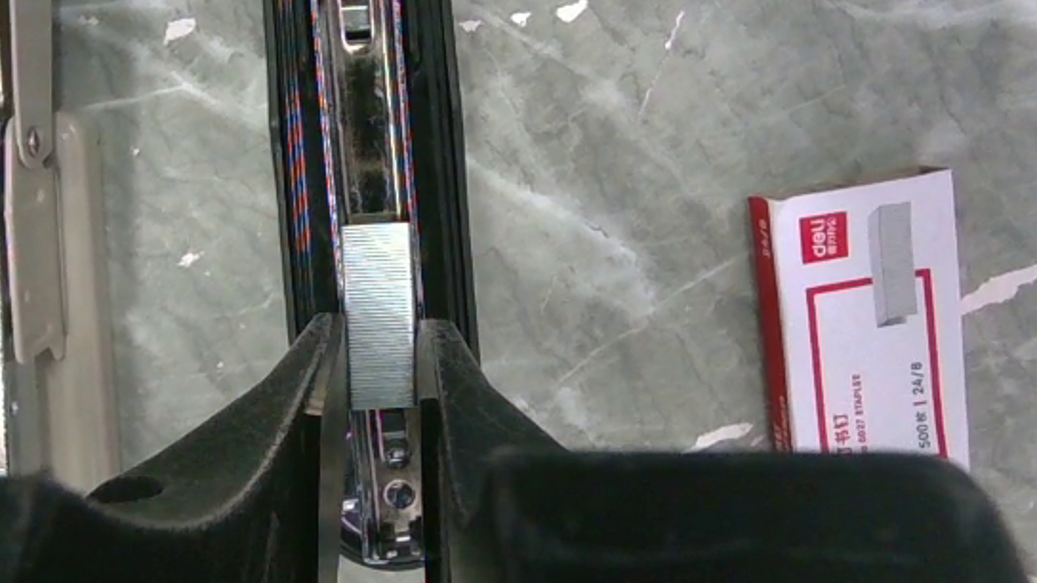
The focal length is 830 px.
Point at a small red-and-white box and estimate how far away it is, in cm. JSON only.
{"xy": [858, 275], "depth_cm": 17.2}
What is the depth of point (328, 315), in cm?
14.8
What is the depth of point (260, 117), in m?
0.176
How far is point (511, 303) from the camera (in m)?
0.183
